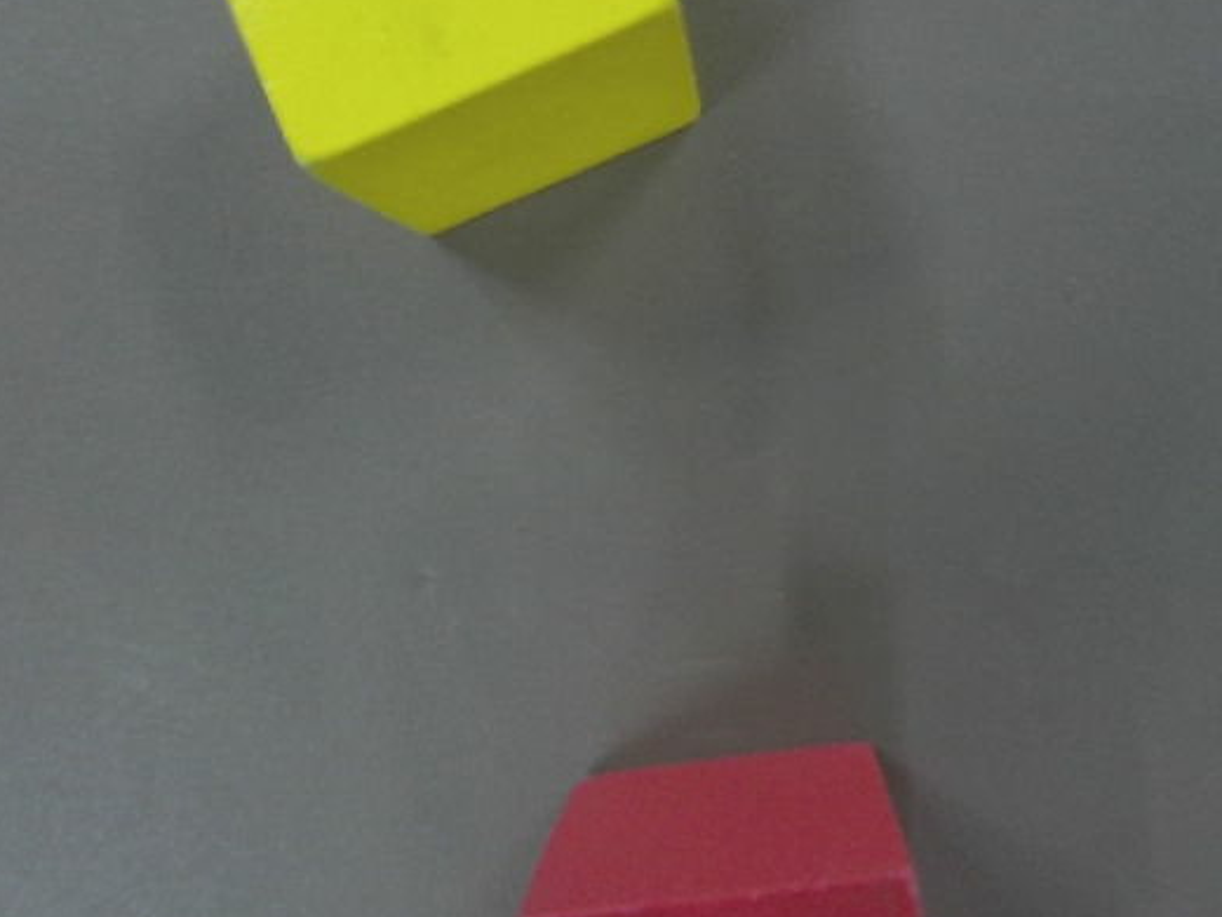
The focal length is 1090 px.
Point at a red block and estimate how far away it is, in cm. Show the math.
Location: (755, 866)
Endpoints: (541, 864), (908, 864)
Apparent span = 908 − 541 = 367 px
Physical span ≈ 5.1 cm
Distance = focal length × physical span ÷ apparent span = 1090 × 5.1 ÷ 367 = 15.1 cm
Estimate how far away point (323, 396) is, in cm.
18.6
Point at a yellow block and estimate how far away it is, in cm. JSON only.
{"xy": [461, 29], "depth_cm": 13.1}
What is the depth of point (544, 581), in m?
0.185
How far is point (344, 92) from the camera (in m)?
0.132
